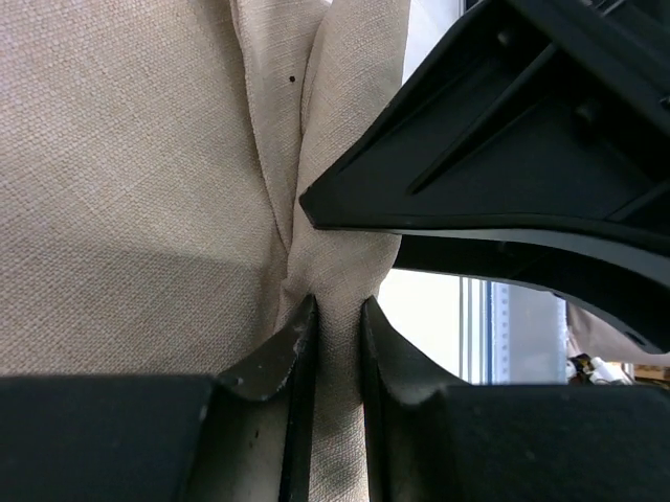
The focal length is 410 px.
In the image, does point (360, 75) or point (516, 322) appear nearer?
point (360, 75)

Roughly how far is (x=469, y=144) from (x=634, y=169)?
3.7cm

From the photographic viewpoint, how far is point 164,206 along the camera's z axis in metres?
0.11

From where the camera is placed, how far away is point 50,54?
3.64 inches

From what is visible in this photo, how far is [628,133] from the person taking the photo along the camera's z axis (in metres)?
0.09

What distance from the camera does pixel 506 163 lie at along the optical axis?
10.2 centimetres

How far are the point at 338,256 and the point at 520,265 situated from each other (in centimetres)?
7.5

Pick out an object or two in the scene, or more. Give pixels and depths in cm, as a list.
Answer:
- tan-beige woven cloth napkin [127,157]: 10.6 cm

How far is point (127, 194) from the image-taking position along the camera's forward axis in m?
0.10

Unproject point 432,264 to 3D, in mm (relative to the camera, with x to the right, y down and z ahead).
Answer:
(38, 5, 170)

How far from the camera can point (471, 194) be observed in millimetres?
104

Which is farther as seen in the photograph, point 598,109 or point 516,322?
point 516,322

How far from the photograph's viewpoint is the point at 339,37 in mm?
148

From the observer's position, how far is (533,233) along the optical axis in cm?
9.7

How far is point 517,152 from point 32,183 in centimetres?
11.2

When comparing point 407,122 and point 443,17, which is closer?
point 407,122

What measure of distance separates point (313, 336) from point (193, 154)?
6.5 cm

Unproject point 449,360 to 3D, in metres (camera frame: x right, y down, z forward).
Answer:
(0.076, 0.075, 0.286)
